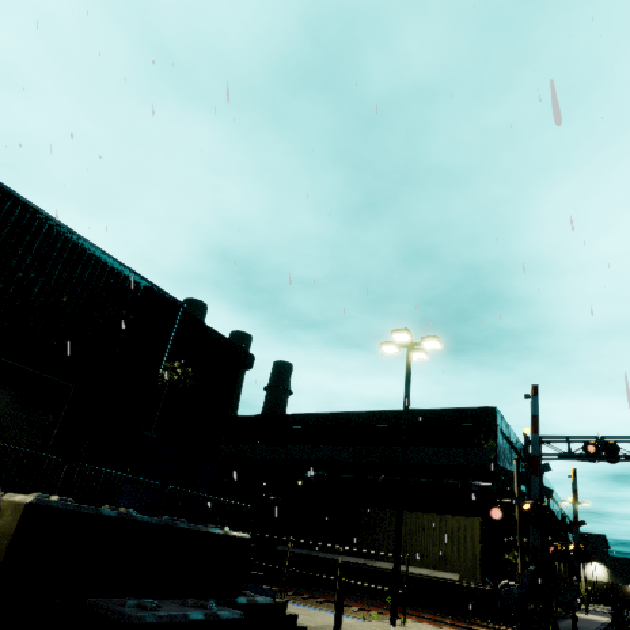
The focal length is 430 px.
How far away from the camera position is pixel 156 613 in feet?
16.2

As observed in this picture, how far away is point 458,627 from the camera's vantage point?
46.1 feet

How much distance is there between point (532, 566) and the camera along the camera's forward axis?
38.1ft

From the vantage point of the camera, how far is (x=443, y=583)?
1849 centimetres

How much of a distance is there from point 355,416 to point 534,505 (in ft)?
61.3

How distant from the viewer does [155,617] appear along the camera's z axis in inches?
191

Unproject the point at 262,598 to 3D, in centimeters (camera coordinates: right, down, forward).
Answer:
(-94, 525, 773)

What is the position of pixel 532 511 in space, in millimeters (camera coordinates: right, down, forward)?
(6221, 5648, 11977)

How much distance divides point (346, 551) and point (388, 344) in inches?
456

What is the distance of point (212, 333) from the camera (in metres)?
21.2

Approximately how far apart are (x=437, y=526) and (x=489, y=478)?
566 centimetres

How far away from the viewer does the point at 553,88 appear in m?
1.54

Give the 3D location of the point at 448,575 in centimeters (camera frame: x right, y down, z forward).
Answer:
(595, 1160, 1853)

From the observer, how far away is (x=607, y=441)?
20.3 metres

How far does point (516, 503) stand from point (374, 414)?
17.4 m

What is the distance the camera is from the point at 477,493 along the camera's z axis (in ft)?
74.1

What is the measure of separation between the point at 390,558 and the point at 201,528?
16837 millimetres

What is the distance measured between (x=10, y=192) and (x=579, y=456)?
24.4m
